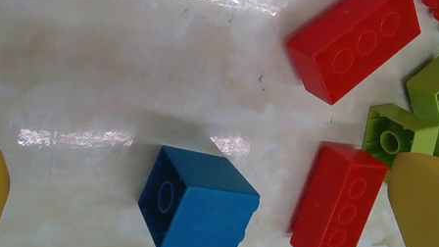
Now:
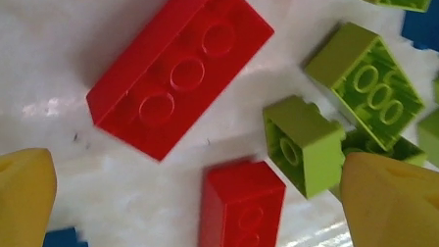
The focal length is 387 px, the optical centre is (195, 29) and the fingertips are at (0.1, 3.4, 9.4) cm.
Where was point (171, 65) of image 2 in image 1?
[361, 32]
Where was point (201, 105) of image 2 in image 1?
[365, 71]
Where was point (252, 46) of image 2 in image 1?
[405, 38]
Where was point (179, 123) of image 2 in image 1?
[350, 80]
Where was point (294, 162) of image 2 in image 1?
[394, 150]
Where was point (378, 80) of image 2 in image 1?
out of view
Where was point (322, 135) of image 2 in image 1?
[428, 126]
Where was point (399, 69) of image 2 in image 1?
out of view
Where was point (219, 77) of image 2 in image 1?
[381, 54]
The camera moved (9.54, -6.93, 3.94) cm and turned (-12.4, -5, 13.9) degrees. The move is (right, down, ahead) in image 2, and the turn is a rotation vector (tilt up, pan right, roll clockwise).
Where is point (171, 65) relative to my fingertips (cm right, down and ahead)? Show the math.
Match in image 1: (361, 32)
Lens distortion: small
Without the rotation = (361, 32) rotated by (12.4, 5, -13.9) degrees = (394, -102)
Shift in x = 394 - 171 = 223 px
Pixels from centre = 394 - 195 = 199 px
Depth = (focal length * move right - pixels from centre * move ahead) / shift = (387 * 9.54 - 199 * 3.94) / 223 = (3691.98 - 784.06) / 223 = 2907.92 / 223 = 13.0 cm
Right of the camera = (x - centre x) * depth / focal length = (171 - 195) * 13.0 / 387 = -0.8 cm
Down from the camera = (y - centre y) * depth / focal length = (65 - 29) * 13.0 / 387 = 1.2 cm
Offset = (right, down, depth) - fingertips = (-0.8, 1.2, 13.0) - (0.1, 3.4, 9.4) = (-0.9, -2.2, 3.6) cm
Would closing now pinch that exact spot? no
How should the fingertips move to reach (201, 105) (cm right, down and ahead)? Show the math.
Match in image 1: (365, 71)
Lens distortion: small
Without the rotation = (365, 71) rotated by (12.4, 5, -13.9) degrees = (404, -61)
Shift in x = 404 - 201 = 203 px
Pixels from centre = 404 - 195 = 209 px
Depth = (focal length * move right - pixels from centre * move ahead) / shift = (387 * 9.54 - 209 * 3.94) / 203 = (3691.98 - 823.46) / 203 = 2868.52 / 203 = 14.1 cm
Right of the camera = (x - centre x) * depth / focal length = (201 - 195) * 14.1 / 387 = 0.2 cm
Down from the camera = (y - centre y) * depth / focal length = (105 - 29) * 14.1 / 387 = 2.8 cm
Offset = (right, down, depth) - fingertips = (0.2, 2.8, 14.1) - (0.1, 3.4, 9.4) = (0.1, -0.6, 4.7) cm
Would closing now pinch that exact spot? no
